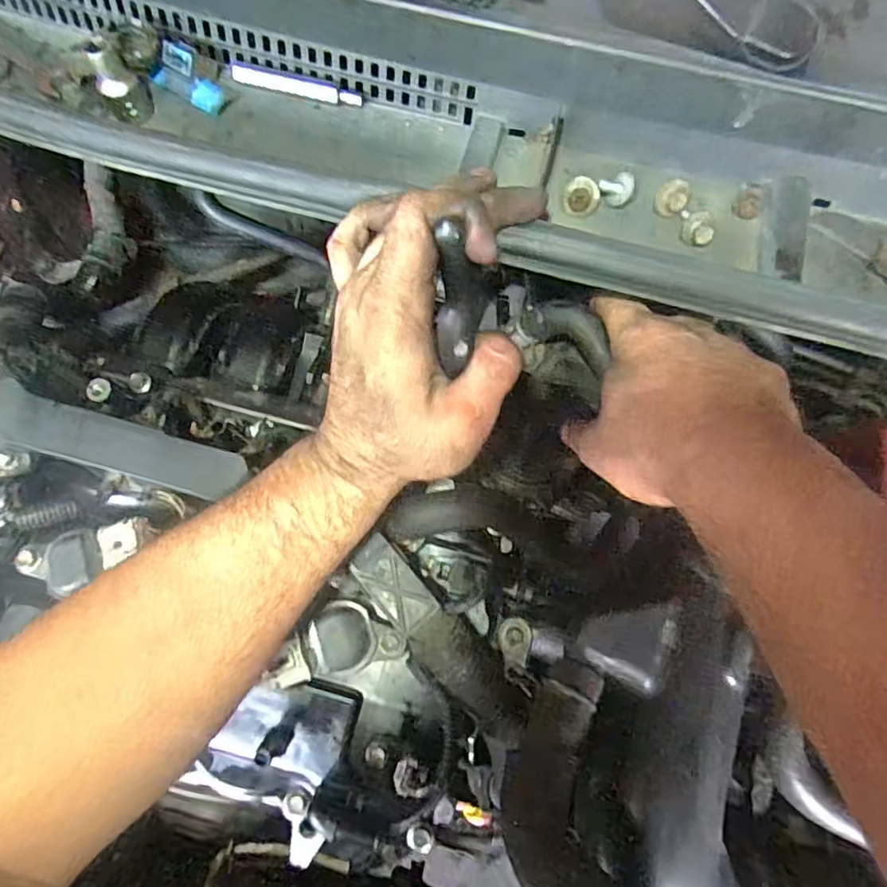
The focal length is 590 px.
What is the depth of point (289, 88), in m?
0.321
